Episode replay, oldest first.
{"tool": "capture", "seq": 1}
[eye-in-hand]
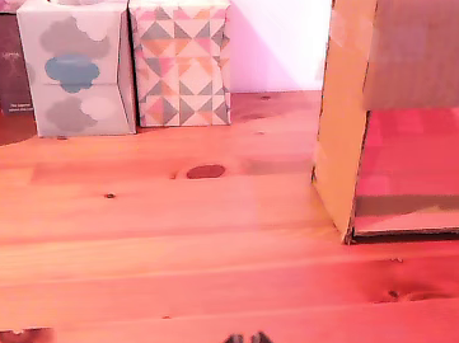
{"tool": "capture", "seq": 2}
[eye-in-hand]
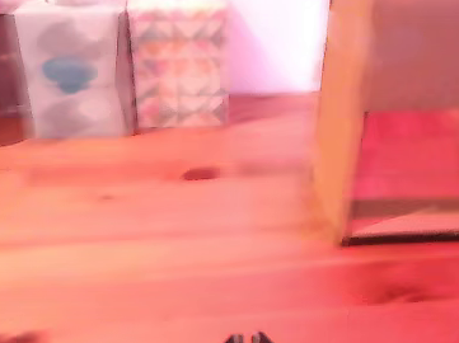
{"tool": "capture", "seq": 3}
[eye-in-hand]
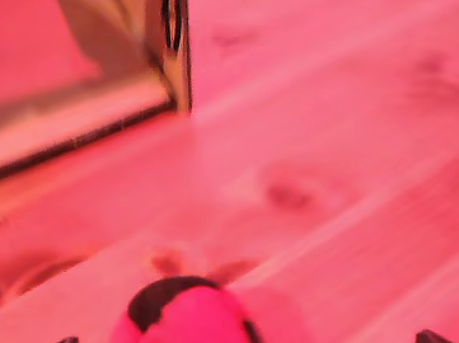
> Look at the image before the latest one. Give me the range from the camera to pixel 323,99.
about 18.1 inches
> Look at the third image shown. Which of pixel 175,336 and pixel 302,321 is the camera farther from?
pixel 302,321
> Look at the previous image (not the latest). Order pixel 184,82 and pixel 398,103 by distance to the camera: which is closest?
pixel 398,103
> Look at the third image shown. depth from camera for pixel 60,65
about 12.0 inches
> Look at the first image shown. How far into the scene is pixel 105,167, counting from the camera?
about 21.5 inches
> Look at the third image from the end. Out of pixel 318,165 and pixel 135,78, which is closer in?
pixel 318,165
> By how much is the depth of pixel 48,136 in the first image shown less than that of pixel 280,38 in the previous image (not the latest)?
4.5 inches
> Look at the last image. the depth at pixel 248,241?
about 10.1 inches
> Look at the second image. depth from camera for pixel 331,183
about 17.5 inches
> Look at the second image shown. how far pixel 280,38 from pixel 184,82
about 6.6 inches
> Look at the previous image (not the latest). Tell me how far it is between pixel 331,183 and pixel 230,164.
about 5.4 inches
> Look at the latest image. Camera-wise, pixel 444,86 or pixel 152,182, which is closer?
pixel 152,182
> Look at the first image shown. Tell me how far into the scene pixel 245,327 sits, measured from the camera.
about 13.5 inches
